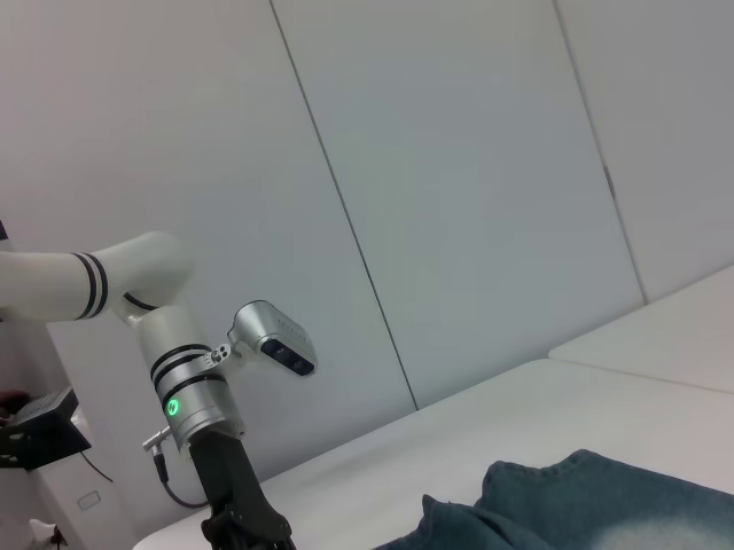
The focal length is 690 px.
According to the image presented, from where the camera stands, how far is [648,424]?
67.3cm

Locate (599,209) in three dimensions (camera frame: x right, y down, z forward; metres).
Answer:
(0.332, -0.099, 1.026)

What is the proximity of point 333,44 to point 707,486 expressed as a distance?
668 mm

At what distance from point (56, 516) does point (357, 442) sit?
0.53 metres

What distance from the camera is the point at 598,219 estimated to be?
102.7 cm

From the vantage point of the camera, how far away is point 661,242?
3.468 ft

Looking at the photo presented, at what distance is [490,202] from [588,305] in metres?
0.22

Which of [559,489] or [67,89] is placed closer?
[559,489]

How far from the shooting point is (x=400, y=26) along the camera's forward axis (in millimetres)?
929

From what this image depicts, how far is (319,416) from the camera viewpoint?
93.7cm

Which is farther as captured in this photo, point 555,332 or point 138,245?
point 555,332

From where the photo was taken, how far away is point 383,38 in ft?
3.03

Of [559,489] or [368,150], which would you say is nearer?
[559,489]

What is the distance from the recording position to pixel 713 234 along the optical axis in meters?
1.08

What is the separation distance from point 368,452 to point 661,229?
1.839 ft

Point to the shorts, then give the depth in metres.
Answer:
[574,504], 0.569 metres

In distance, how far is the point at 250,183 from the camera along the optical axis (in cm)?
88.9

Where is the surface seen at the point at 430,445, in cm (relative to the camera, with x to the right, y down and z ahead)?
(6.7, 19.8, 81.3)
